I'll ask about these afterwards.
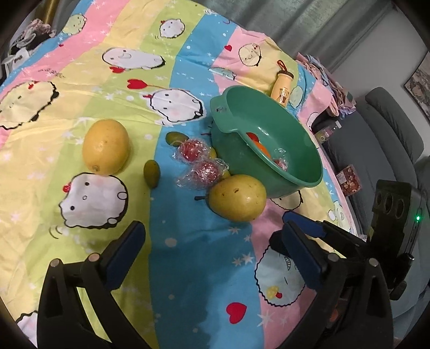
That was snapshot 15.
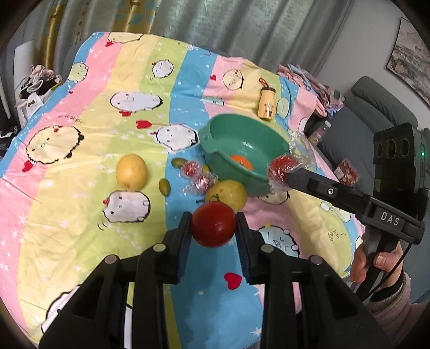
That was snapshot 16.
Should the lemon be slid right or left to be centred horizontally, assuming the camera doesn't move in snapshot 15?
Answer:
right
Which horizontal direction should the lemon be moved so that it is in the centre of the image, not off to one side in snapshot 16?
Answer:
right
